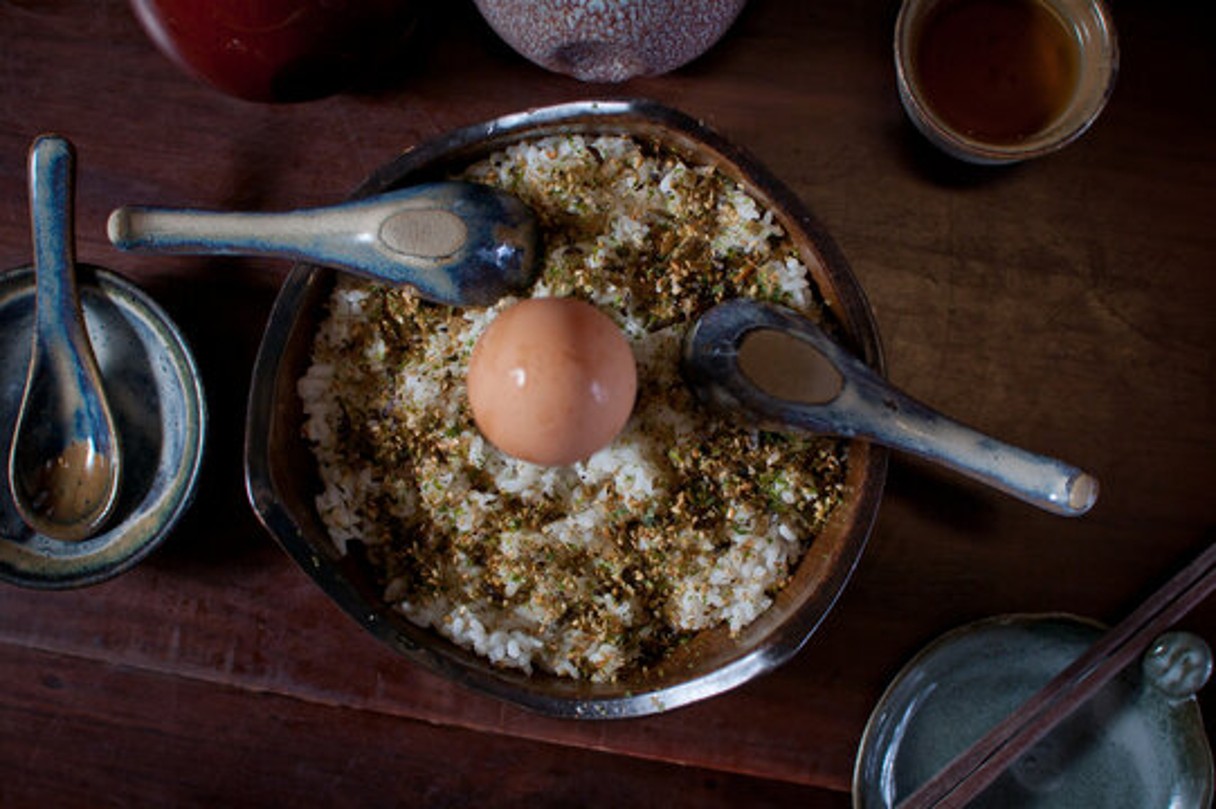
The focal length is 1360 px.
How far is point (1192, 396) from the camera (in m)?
0.430
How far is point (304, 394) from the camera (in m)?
0.403
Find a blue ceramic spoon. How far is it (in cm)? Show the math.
Pixel: (369, 237)
Edge pixels: (109, 228), (536, 246)
Size in the image = √((536 - 109)² + (246 - 228)²) = 427 px
True size ≈ 11.9 cm
Depth = focal length · true size / size in the image = 1360 · 11.9 / 427 = 37.9 cm
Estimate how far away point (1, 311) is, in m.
0.418
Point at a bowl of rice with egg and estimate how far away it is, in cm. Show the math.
Pixel: (610, 520)
Edge pixels: (367, 628), (803, 210)
Size in the image = √((803 - 367)² + (628 - 210)²) = 604 px
True size ≈ 17.9 cm
Depth = focal length · true size / size in the image = 1360 · 17.9 / 604 = 40.3 cm
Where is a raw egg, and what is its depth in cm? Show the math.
Pixel: (551, 380)
Edge pixels: (477, 423), (625, 340)
Size in the image = √((625 - 477)² + (423 - 340)²) = 170 px
True size ≈ 4.5 cm
Depth = focal length · true size / size in the image = 1360 · 4.5 / 170 = 36.0 cm
